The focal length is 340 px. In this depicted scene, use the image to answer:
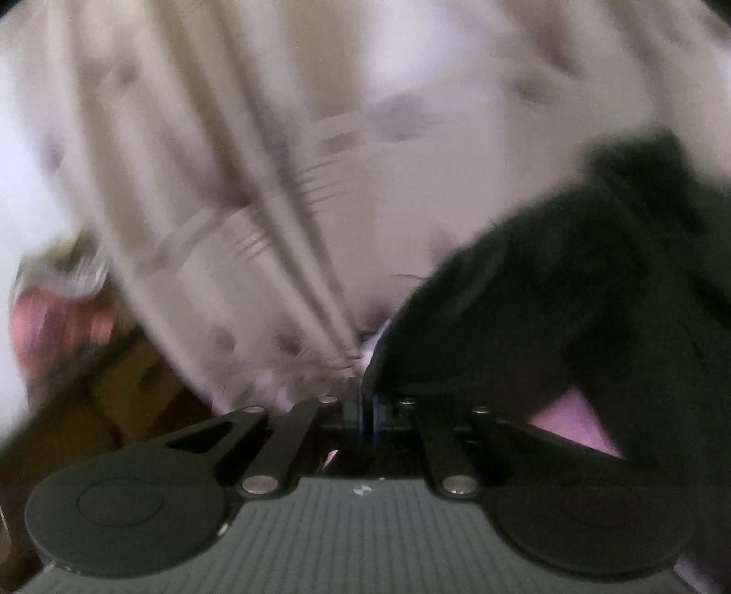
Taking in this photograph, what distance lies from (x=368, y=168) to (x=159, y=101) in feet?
1.47

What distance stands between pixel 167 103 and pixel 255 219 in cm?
30.8

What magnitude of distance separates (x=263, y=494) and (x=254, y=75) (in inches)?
23.27

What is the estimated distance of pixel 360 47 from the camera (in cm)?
43.8

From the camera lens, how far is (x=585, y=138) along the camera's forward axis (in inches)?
16.33

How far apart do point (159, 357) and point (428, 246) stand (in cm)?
60.4

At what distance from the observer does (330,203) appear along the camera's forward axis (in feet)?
1.77

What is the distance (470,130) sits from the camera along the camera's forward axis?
0.49 meters

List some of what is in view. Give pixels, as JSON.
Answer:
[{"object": "black coat", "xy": [571, 320]}]

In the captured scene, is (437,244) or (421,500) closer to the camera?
(421,500)

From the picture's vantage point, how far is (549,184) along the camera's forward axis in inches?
19.20

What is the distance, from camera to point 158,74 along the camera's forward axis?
0.46 meters

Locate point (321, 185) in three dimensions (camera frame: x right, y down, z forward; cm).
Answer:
(-7.0, -19.8, 52.2)

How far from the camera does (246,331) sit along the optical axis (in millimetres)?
732

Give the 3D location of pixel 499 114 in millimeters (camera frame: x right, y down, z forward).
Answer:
(220, -319, 463)

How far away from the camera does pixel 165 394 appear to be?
2.059ft

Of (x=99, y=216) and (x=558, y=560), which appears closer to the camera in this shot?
(x=558, y=560)

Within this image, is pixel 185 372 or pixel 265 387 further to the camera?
pixel 265 387
